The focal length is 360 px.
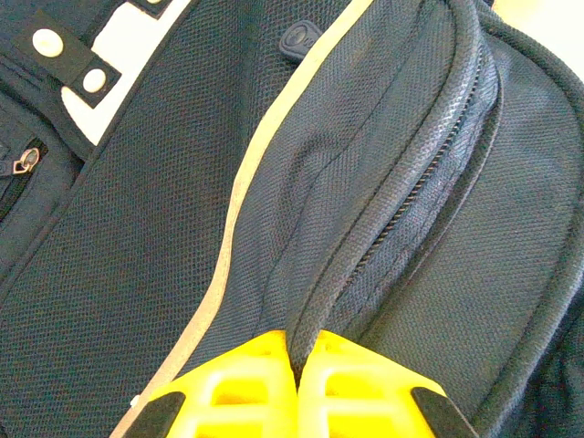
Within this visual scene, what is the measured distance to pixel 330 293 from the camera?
80 millimetres

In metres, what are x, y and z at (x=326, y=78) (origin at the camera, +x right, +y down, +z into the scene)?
(0.011, -0.046, 0.118)

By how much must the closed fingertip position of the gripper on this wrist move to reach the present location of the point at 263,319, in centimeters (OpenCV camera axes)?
(-1.0, -0.4, 1.4)

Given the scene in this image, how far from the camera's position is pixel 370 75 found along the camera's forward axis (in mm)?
110

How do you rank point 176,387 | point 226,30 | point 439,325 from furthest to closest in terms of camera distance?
point 226,30
point 439,325
point 176,387

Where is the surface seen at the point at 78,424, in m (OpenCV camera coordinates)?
(-0.087, 0.084, 0.144)

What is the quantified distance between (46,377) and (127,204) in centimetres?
8.0

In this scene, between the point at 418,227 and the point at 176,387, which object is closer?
the point at 176,387

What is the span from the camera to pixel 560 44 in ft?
0.764

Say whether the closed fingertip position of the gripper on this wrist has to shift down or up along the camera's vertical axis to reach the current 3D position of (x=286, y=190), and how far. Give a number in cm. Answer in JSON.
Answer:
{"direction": "up", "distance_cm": 4.4}

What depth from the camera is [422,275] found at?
108 mm

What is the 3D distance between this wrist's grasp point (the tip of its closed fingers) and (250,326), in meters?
0.024

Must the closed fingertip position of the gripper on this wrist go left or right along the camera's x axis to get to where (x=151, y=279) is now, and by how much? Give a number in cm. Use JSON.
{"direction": "left", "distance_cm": 6.0}

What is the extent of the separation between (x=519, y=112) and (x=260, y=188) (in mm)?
88

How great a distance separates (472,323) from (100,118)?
18.7cm

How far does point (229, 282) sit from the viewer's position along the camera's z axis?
125 millimetres

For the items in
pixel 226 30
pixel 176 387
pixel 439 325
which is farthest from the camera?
pixel 226 30

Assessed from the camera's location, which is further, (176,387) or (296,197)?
(296,197)

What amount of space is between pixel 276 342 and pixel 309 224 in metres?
0.034

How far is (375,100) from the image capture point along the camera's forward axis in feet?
0.349

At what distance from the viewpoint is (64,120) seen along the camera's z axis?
7.41 inches

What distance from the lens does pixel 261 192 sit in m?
0.121

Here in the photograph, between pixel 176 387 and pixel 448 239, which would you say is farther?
pixel 448 239

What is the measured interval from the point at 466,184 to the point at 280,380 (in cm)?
7.6

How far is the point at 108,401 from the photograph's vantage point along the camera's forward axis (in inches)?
5.59

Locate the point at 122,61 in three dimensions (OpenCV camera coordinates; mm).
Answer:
(-87, -80, 182)

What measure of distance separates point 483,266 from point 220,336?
0.283ft
